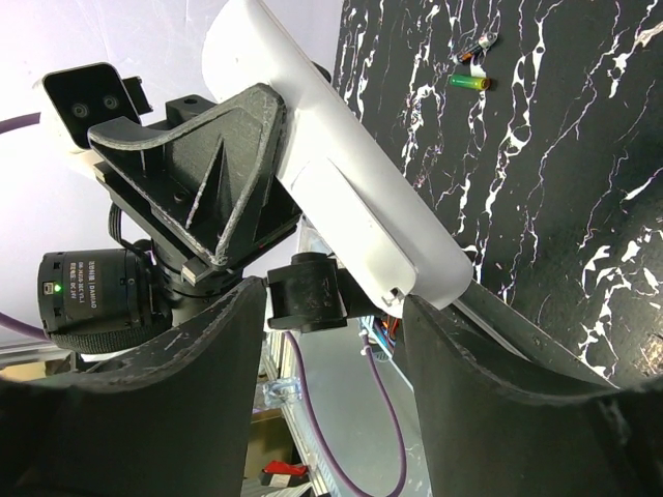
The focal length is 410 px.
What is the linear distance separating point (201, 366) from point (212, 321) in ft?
0.107

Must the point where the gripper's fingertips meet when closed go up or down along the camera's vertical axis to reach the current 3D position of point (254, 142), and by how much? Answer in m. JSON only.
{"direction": "up", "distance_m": 0.061}

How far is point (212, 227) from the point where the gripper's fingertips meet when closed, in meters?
0.074

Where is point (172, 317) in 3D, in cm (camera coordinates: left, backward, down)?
(11.3, -28.1, 4.5)

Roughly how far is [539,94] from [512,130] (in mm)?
34

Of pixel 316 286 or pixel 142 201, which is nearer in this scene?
pixel 142 201

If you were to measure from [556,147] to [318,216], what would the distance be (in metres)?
0.230

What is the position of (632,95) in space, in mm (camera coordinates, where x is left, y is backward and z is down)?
(-187, -253, -99)

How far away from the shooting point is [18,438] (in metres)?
0.034

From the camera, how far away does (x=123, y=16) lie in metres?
0.527

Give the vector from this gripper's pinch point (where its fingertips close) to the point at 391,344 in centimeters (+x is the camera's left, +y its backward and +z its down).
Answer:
(-7.3, -37.4, 9.9)

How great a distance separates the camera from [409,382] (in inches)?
19.12

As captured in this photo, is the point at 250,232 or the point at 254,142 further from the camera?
the point at 250,232

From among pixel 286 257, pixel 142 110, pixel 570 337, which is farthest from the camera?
pixel 286 257

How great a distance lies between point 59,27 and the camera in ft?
1.670

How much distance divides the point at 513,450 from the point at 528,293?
0.972ft

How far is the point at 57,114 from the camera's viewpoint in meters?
0.214

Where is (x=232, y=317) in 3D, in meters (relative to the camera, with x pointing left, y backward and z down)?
(0.029, -0.114, 0.018)

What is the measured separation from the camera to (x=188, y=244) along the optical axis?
190 mm

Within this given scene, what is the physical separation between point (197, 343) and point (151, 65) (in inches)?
23.40

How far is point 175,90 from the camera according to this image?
0.589 metres

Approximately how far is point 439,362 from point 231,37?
0.133 metres

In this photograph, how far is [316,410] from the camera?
2.561 feet

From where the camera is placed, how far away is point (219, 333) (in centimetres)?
10.2

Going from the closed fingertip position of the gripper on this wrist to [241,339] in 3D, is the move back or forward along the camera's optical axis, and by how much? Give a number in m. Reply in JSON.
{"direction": "back", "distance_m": 0.039}

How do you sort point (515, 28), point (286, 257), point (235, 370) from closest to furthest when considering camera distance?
point (235, 370), point (515, 28), point (286, 257)

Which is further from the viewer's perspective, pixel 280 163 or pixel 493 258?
pixel 493 258
